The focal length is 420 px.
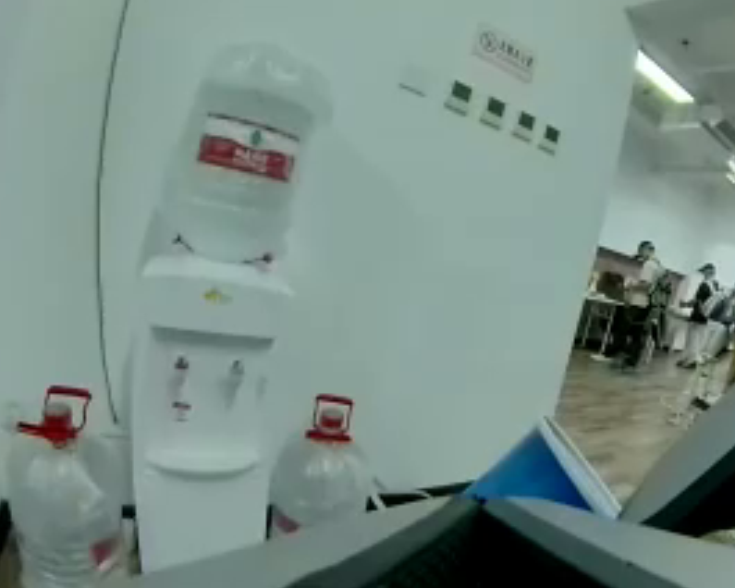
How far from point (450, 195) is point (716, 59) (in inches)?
153.42

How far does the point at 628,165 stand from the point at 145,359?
5.195m

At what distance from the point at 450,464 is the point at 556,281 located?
806 mm

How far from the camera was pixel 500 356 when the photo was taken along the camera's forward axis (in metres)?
1.451

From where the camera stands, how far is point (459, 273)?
4.304ft

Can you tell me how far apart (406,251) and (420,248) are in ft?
0.150

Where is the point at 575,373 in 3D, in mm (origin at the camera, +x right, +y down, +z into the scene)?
(2078, 816, 3833)

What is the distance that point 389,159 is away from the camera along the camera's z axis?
1.153m

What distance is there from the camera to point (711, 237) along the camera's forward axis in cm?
456.7

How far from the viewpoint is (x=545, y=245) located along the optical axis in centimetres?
141.3

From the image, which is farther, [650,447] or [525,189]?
[650,447]

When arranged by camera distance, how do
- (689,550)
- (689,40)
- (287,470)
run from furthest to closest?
(689,40), (287,470), (689,550)

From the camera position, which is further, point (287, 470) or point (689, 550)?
point (287, 470)

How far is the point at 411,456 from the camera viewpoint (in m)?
1.403

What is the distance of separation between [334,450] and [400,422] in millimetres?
394

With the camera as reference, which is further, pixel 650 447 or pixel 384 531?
pixel 650 447

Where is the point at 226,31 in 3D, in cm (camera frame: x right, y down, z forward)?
(-36.5, -62.5, 93.7)

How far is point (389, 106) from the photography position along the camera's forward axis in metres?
1.117

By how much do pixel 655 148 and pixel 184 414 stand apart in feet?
18.266

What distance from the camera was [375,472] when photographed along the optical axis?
1.366 metres

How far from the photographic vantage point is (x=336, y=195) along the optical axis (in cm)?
112.7

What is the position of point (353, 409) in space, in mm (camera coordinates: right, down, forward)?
(-49, 350, 1269)

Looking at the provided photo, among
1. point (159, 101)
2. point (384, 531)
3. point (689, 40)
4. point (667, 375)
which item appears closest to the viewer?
point (384, 531)
